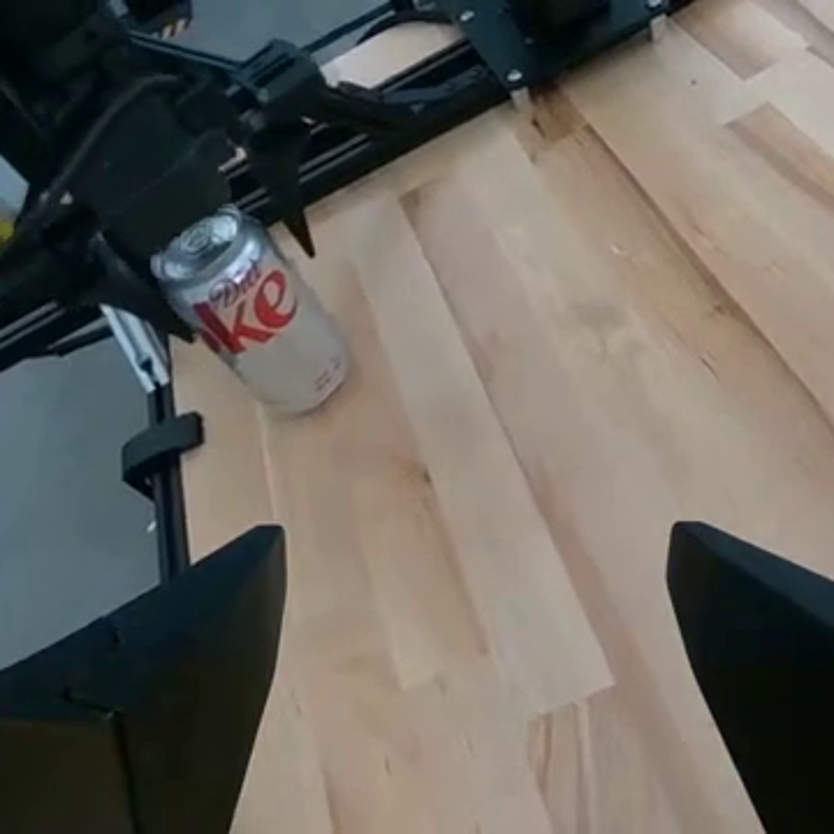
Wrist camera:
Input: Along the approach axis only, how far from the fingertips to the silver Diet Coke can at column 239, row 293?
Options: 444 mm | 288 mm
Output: 288 mm
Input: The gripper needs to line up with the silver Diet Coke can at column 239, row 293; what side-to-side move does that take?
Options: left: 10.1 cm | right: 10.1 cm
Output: left: 10.1 cm
